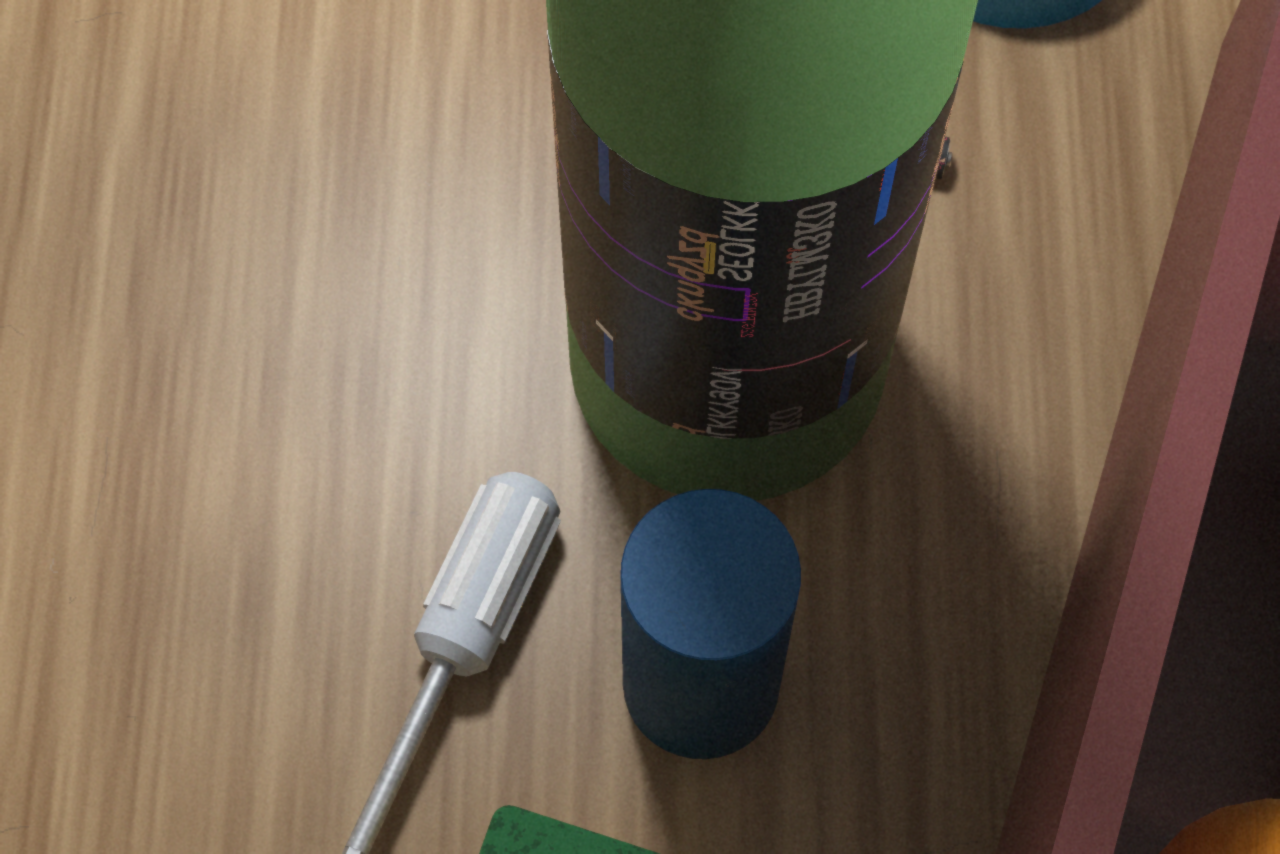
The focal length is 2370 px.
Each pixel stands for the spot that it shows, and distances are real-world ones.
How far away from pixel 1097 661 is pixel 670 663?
8.7 centimetres

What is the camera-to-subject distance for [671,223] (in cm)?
43.0

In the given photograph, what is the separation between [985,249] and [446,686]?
0.171 meters

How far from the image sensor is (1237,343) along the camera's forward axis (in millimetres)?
438

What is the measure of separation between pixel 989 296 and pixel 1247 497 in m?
0.078

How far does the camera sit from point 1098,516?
0.527 metres

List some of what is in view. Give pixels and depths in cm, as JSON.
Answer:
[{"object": "cylinder", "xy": [706, 621], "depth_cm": 46.2}]

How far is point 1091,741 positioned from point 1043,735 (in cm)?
8.4

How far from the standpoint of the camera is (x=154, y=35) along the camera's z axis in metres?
0.602

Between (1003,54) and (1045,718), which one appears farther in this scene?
(1003,54)

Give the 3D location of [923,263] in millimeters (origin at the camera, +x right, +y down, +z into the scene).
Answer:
(69, -40, 578)

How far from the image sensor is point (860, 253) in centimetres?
44.7

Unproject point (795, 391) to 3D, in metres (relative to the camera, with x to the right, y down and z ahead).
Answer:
(0.033, -0.007, 0.497)

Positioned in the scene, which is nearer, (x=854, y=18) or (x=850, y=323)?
(x=854, y=18)

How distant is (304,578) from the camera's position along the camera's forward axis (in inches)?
21.53

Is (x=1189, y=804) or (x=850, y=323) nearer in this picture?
(x=850, y=323)

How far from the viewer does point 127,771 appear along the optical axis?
530 millimetres

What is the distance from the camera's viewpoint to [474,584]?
20.73 inches
